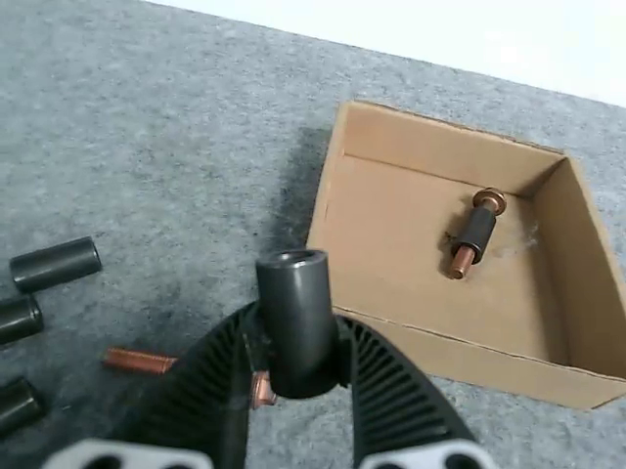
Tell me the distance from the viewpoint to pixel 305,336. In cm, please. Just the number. 10.9
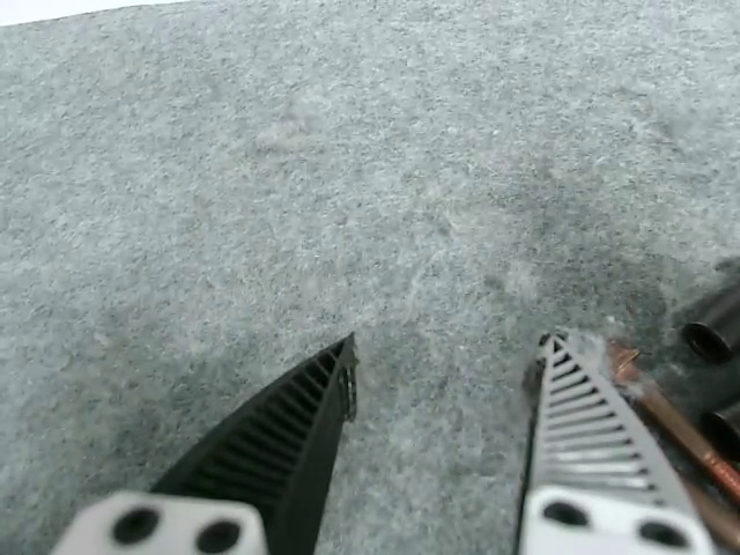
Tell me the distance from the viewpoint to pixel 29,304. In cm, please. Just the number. 24.5
